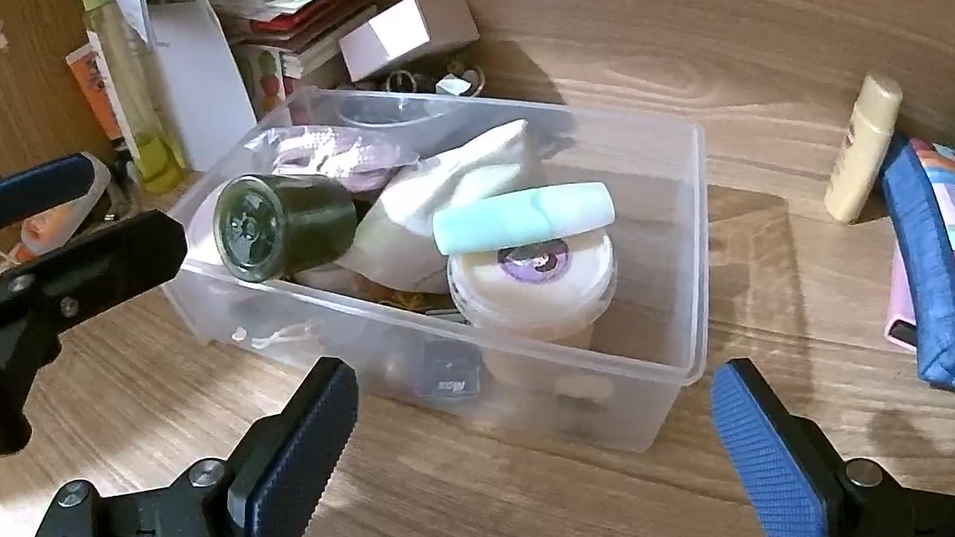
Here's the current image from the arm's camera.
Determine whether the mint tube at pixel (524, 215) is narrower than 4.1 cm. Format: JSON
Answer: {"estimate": true}
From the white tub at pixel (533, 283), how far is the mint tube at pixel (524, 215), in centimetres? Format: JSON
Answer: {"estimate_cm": 2.6}
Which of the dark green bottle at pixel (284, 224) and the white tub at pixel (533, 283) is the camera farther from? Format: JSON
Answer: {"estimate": "white tub"}
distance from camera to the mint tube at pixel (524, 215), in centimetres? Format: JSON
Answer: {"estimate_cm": 19.8}
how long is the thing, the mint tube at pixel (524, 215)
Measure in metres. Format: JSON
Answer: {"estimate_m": 0.070}
